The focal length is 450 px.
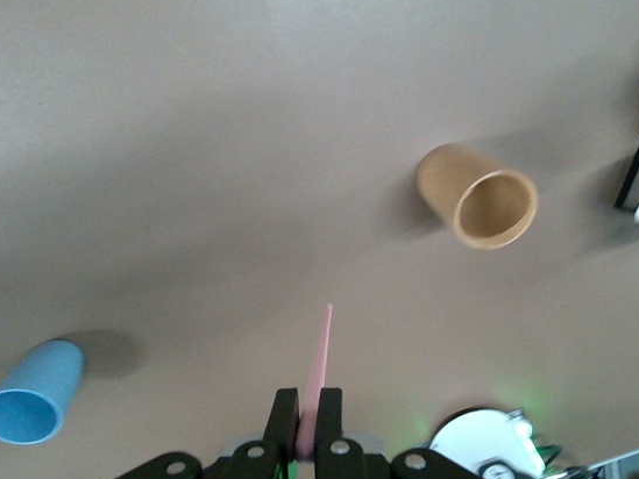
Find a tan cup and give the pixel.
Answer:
(481, 195)

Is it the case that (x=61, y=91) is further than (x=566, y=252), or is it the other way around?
(x=566, y=252)

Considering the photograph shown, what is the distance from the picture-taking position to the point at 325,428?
129mm

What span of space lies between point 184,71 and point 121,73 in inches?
2.41

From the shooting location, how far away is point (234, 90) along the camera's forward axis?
474mm

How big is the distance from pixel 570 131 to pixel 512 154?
75mm

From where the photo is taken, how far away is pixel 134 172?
49.8cm

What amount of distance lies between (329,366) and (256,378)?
0.340 ft

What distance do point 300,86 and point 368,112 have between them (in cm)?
7.8

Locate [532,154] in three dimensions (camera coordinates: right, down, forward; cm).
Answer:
(25.8, -10.4, 53.4)

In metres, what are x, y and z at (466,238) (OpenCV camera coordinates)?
(0.144, -0.001, 0.436)

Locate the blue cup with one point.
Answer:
(32, 392)

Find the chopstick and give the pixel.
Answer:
(317, 366)

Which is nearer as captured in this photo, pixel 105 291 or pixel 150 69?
pixel 150 69

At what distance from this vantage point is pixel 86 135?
0.477m

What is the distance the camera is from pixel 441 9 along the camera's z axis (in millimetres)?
460

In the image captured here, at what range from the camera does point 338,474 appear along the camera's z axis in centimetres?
10.3

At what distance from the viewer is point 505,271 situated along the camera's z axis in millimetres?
599

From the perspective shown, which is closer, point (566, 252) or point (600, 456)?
point (566, 252)

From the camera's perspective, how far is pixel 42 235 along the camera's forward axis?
51.6 cm
